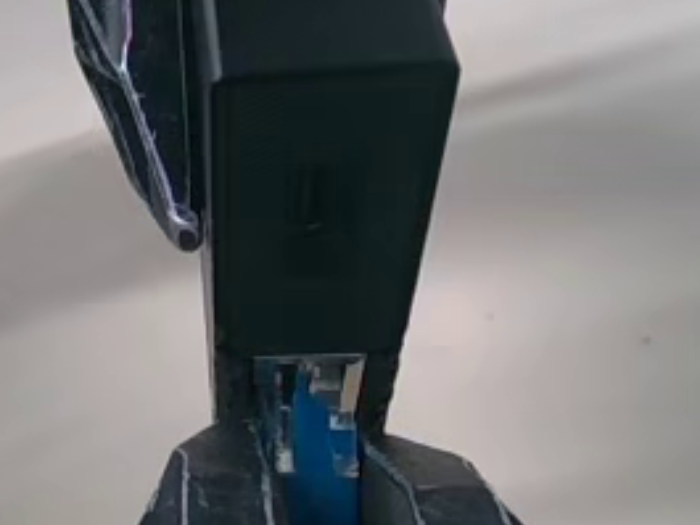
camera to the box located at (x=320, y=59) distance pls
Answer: 7.9 centimetres
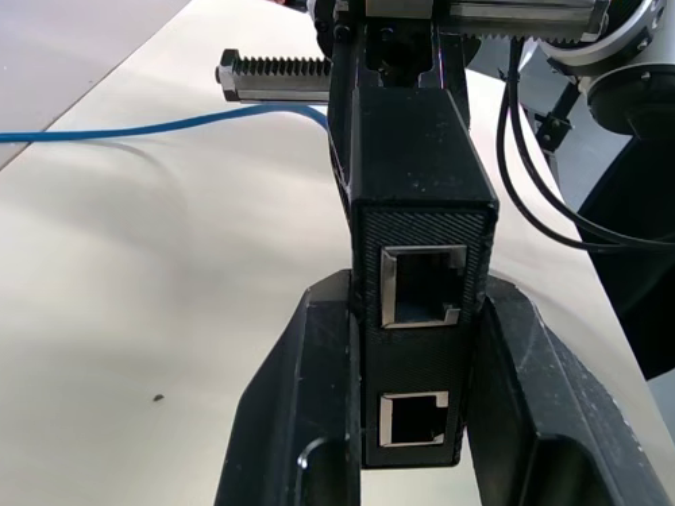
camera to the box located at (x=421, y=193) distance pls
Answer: 7.0 centimetres
